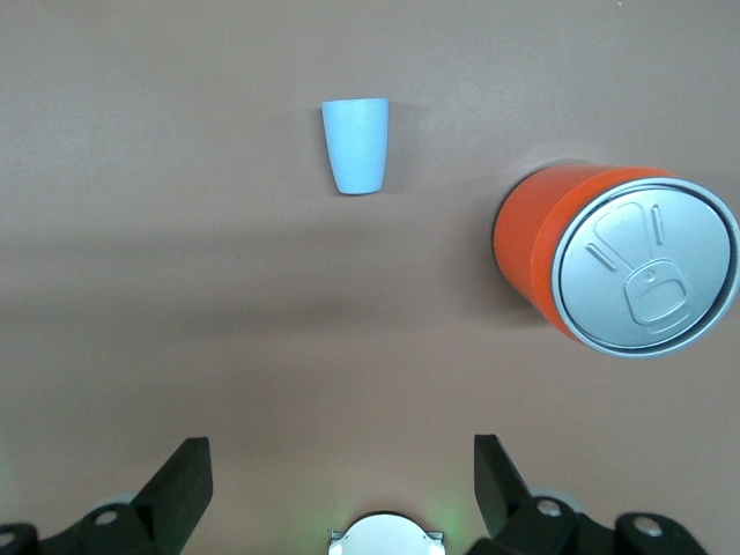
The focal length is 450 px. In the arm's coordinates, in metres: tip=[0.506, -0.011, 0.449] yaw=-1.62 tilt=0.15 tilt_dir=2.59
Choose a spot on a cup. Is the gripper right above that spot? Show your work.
Cup: pixel (355, 124)
Spot straight below the gripper: (386, 241)
Gap right in the picture ≈ -0.031 m
Gap up in the picture ≈ 0.143 m
Picture right, in the arm's axes = (cos(yaw), sin(yaw)) = (cos(-1.62), sin(-1.62)) = (-0.049, -0.999)
Picture up, in the arm's axes = (-sin(yaw), cos(yaw)) = (0.999, -0.049)
Move = gap right · picture right + gap up · picture up = -0.031 · (-0.049, -0.999) + 0.143 · (0.999, -0.049) = (0.144, 0.024) m
New position = tip + move = (0.506, -0.011) + (0.144, 0.024) = (0.650, 0.013) m
Distance to move = √(0.144² + 0.024²) = 0.146 m
Lined up (within 0.02 m)? 0.146 ≥ 0.02, so no
